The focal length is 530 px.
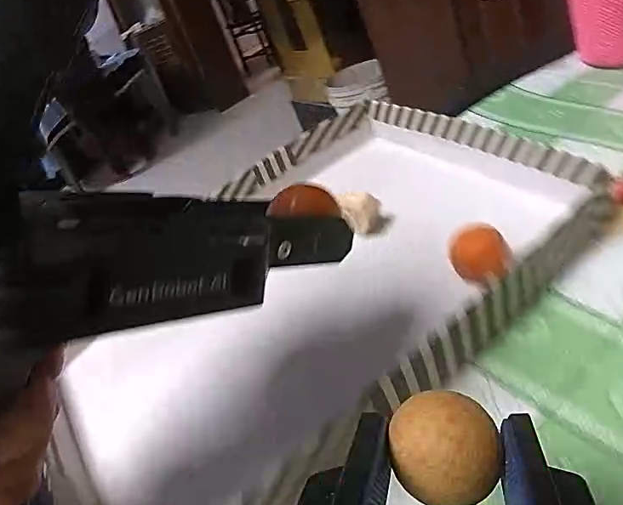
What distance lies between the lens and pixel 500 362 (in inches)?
8.86

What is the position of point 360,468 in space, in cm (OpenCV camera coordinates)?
(0.9, 4.4, 10.1)

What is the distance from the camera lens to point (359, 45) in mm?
2131

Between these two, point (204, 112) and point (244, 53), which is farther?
point (244, 53)

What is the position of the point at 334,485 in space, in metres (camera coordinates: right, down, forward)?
(0.003, 0.046, 0.097)

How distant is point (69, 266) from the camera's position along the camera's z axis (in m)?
0.108

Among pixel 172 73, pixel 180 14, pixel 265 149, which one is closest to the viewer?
pixel 265 149

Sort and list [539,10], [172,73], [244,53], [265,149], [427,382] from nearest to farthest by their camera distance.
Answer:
[427,382]
[539,10]
[265,149]
[172,73]
[244,53]

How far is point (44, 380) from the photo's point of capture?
150 mm

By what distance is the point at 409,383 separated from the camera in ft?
0.678

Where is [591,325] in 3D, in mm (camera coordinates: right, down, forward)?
(130, 33, 218)

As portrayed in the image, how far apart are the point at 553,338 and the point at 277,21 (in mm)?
2324

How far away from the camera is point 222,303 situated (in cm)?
13.3

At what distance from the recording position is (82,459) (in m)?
0.282

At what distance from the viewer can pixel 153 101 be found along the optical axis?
372.6cm

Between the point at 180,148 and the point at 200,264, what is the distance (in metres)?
3.520

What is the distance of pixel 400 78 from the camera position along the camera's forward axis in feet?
5.684

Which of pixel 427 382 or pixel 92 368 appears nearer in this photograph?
pixel 427 382

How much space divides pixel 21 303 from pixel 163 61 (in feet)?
13.547

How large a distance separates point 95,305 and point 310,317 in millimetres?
191

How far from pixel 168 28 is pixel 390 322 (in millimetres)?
3837

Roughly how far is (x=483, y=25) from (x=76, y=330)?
1.529 metres

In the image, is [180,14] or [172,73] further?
[172,73]
